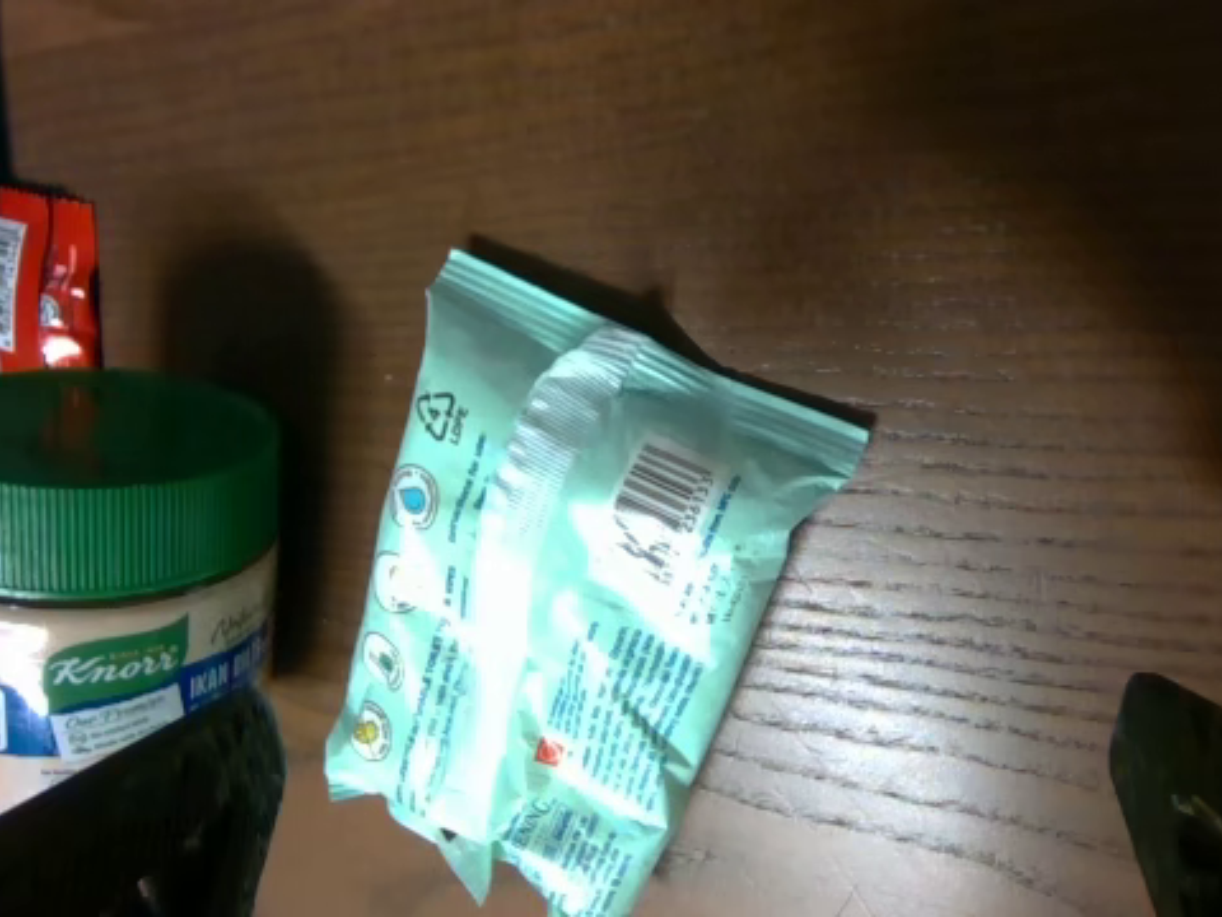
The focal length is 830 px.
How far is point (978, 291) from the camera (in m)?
0.128
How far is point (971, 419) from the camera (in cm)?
13.3
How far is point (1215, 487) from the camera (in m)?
0.122
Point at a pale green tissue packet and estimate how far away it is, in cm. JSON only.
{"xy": [653, 469], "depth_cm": 13.9}
